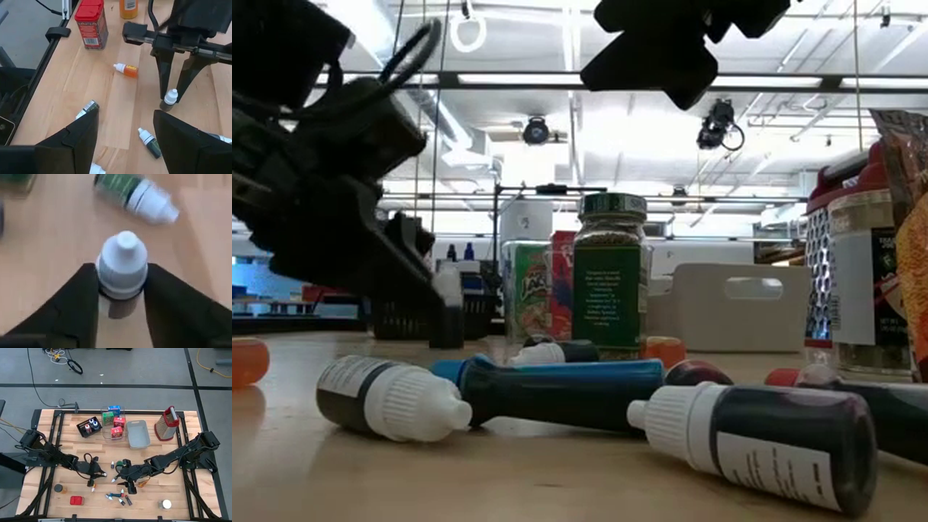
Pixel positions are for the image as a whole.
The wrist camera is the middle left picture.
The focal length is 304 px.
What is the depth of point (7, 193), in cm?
16.9
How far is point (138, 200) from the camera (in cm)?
15.9
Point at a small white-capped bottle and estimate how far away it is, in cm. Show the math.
Position in the image: (122, 264)
Endpoints: (97, 275), (146, 275)
Size in the image = 146 − 97 = 49 px
Real size ≈ 1.5 cm
Depth = focal length × real size ÷ size in the image = 304 × 1.5 ÷ 49 = 9.3 cm
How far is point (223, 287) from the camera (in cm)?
14.6
